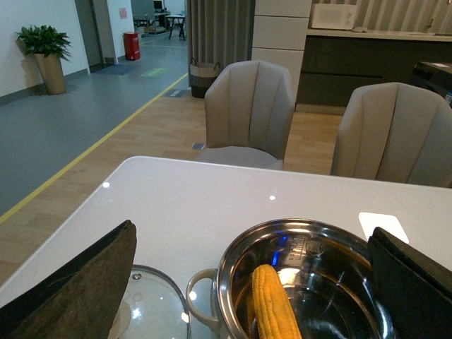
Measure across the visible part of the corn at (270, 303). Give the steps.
Actual size ≈ 4.3 cm
Edges: (254, 307), (289, 300)
Size in pixels = √((289 - 254)² + (307 - 300)²) = 36 px
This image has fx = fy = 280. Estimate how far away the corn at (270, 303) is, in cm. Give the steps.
Distance = focal length × actual size / size in pixels = 280 × 4.3 / 36 = 33.4 cm
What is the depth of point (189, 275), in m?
0.513
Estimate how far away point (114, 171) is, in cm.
81.4
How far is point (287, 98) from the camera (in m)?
1.381
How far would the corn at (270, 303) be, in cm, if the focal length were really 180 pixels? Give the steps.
Distance = focal length × actual size / size in pixels = 180 × 4.3 / 36 = 21.5 cm
